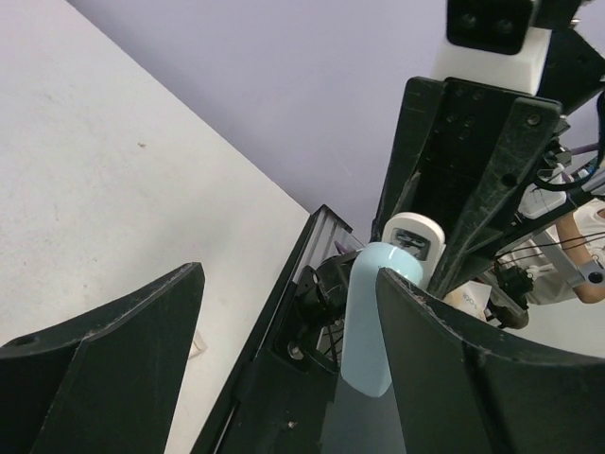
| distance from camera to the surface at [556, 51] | 235 mm |
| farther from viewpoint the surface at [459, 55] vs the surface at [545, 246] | the surface at [545, 246] |
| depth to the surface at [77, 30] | 672 mm |
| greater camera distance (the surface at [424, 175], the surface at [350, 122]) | the surface at [350, 122] |
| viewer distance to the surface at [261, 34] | 684 mm |
